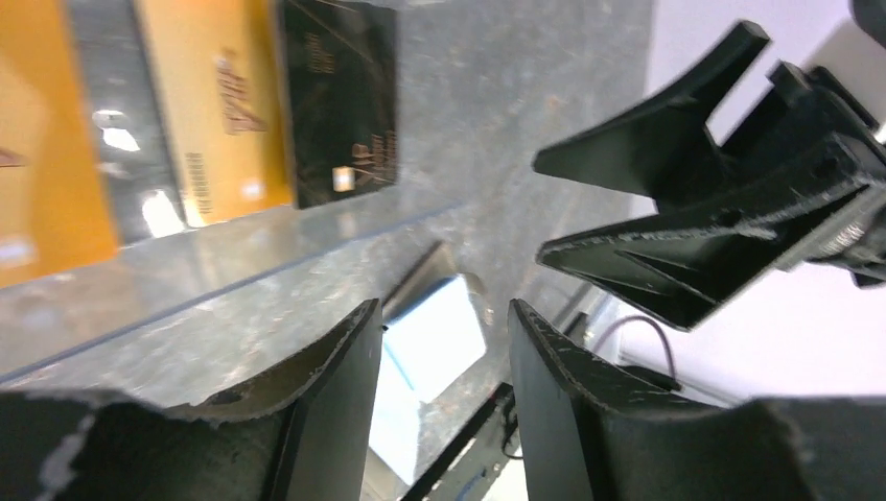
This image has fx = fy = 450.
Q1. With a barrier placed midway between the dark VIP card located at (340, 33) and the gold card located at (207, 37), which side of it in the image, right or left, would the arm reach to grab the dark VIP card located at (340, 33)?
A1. right

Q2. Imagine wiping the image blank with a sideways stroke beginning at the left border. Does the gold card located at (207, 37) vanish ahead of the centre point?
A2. yes

